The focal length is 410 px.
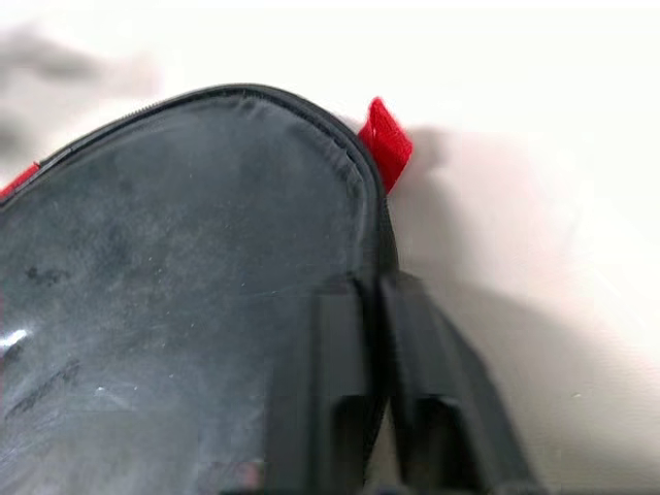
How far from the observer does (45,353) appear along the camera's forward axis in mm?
133

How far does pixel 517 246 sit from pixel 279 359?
0.087m

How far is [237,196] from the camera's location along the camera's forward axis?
0.136 meters

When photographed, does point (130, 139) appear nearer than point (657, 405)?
No

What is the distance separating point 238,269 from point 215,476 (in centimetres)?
5.4

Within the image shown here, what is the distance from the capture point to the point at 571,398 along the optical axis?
0.323ft

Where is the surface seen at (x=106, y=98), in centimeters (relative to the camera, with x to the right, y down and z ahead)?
(-12.1, -8.3, 22.4)

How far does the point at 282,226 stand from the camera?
0.124 m

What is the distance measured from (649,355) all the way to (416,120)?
0.344 feet

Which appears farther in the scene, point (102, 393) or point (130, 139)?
point (130, 139)

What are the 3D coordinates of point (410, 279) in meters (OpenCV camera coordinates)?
(0.018, 0.007, 0.084)

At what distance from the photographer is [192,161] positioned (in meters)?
0.152

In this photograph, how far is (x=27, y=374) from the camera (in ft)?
0.429

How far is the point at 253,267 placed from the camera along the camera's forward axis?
12.0 cm

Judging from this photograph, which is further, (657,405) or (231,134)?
(231,134)

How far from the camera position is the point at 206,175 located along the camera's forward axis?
146 millimetres

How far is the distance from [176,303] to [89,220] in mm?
67

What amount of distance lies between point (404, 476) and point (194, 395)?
0.208ft

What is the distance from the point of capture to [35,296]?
5.89 inches

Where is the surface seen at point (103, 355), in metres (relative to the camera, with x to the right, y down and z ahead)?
(-0.069, 0.034, 0.126)

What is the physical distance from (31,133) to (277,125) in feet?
0.569
